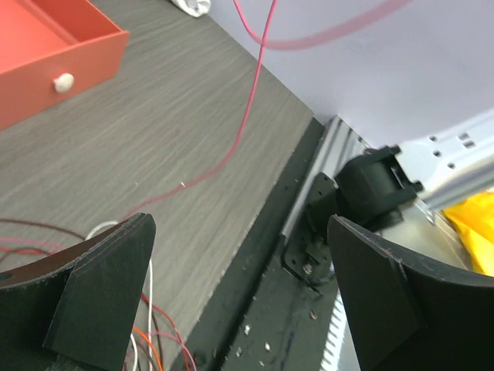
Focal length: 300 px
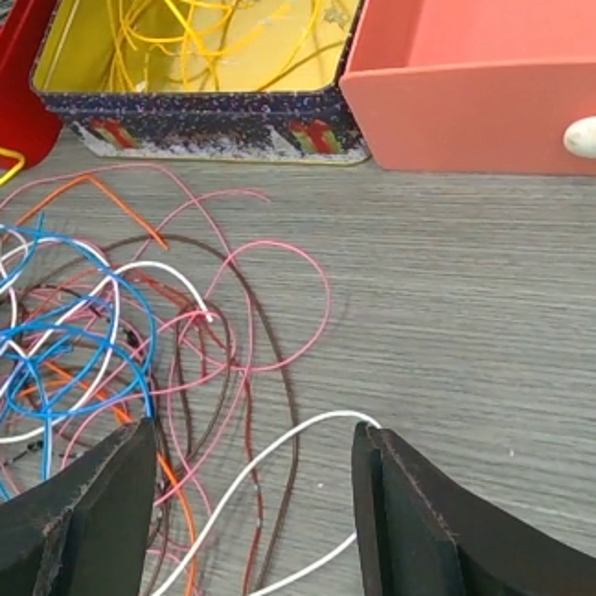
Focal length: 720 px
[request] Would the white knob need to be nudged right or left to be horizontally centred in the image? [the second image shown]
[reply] left
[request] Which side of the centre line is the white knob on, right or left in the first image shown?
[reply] left
